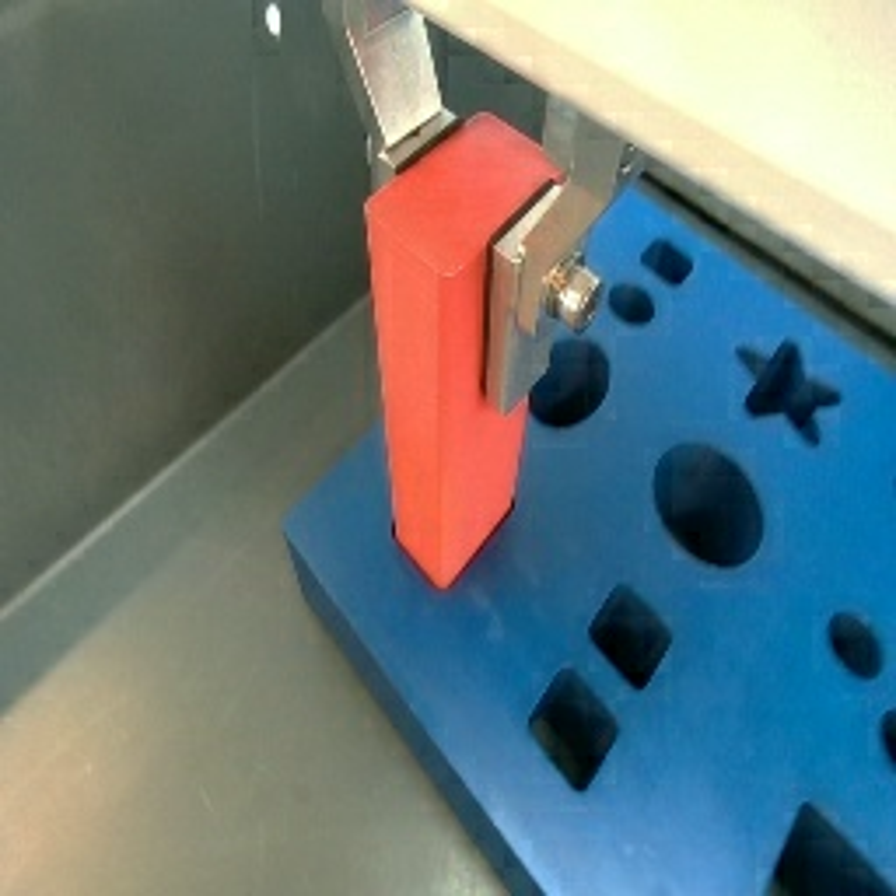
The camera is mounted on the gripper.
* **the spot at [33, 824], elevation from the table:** 0.0 centimetres
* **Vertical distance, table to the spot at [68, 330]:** 6.4 centimetres
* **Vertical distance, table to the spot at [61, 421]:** 4.2 centimetres
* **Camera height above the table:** 22.6 centimetres
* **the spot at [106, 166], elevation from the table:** 9.8 centimetres
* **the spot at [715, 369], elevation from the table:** 4.9 centimetres
